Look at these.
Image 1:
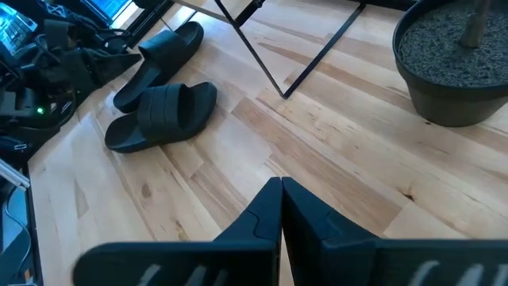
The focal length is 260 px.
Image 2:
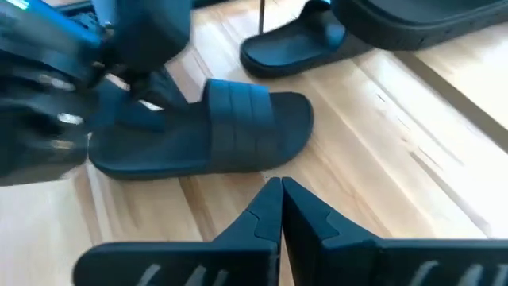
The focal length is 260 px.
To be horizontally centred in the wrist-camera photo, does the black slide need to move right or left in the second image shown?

left

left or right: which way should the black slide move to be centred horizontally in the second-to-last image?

right

